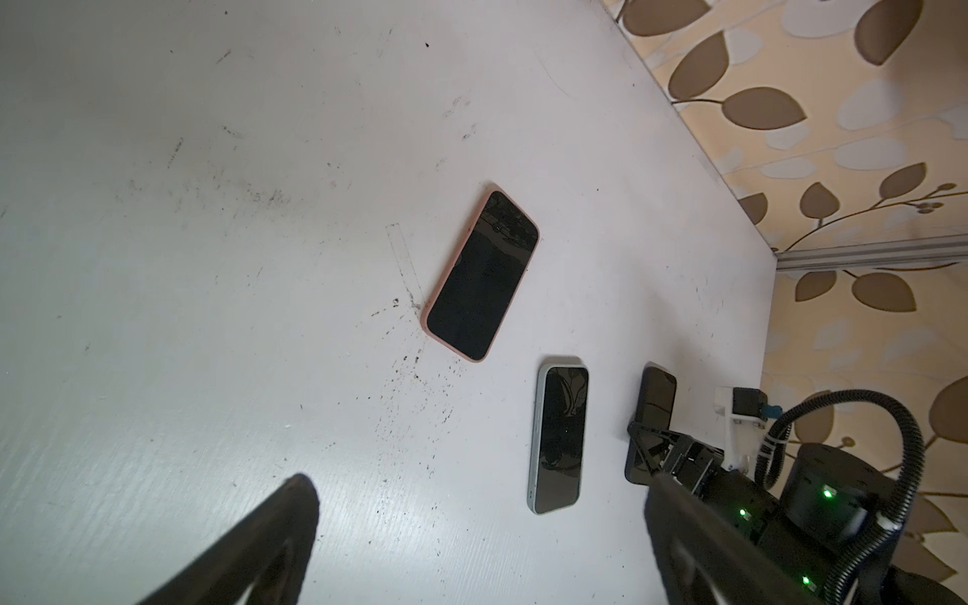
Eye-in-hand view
Input: Would a block dropped immediately to the image-left of the black phone @ x=657, y=389 crowd the space between the black phone @ x=657, y=389 and the pink phone @ x=469, y=303?
Output: yes
Input: If the hand sits mid-frame, which side of it, left or right, has more room to spare because of the black phone @ x=657, y=389?
Output: left
